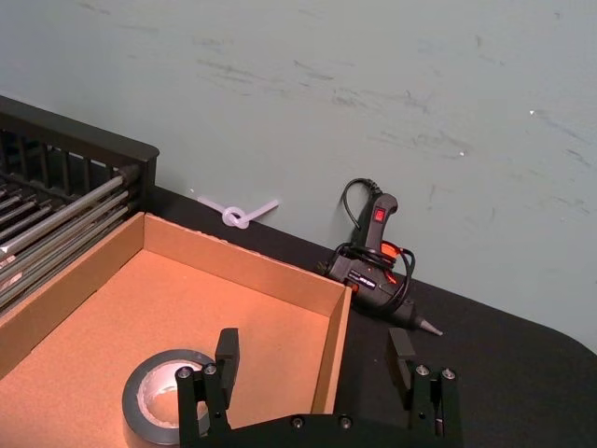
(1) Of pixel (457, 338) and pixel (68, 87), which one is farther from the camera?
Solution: Pixel (68, 87)
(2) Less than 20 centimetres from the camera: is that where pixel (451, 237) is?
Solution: No
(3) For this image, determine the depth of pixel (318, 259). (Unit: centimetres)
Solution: 40.5 centimetres
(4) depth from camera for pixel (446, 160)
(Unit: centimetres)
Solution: 34.4 centimetres
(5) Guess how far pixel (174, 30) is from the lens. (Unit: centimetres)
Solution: 35.6 centimetres
